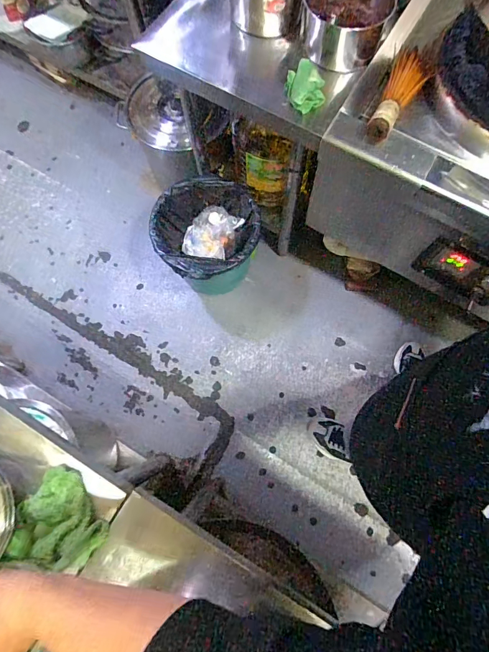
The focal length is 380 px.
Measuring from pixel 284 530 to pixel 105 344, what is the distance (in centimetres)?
88.9

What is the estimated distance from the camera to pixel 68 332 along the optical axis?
1478 millimetres

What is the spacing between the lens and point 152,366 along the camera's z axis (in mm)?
1438

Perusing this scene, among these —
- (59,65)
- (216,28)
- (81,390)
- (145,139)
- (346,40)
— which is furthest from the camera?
(59,65)

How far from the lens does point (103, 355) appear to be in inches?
57.48

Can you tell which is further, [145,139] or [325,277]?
[325,277]

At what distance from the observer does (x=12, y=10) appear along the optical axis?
1631 millimetres

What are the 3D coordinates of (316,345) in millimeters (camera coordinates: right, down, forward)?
(279, 65, 1445)

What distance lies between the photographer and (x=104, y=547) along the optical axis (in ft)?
1.98

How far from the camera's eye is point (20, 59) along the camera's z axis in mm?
1763

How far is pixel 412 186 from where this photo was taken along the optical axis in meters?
0.76

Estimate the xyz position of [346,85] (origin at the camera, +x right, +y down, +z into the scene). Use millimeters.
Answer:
(226, -531, 794)

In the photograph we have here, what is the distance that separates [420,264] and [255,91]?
0.62 m

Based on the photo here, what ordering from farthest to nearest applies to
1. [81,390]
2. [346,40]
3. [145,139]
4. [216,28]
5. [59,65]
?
[59,65] > [81,390] > [145,139] > [216,28] > [346,40]

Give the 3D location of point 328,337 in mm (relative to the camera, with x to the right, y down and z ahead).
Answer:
(326, 35, 1448)

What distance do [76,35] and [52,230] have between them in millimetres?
748

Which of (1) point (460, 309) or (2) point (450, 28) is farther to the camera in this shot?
(1) point (460, 309)

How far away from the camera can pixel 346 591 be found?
107.0 centimetres

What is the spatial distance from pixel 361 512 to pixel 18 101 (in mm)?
2206

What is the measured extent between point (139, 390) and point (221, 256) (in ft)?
1.85

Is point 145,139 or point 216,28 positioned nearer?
point 216,28

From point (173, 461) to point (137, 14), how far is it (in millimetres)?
1450

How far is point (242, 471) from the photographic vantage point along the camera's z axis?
133.2 cm
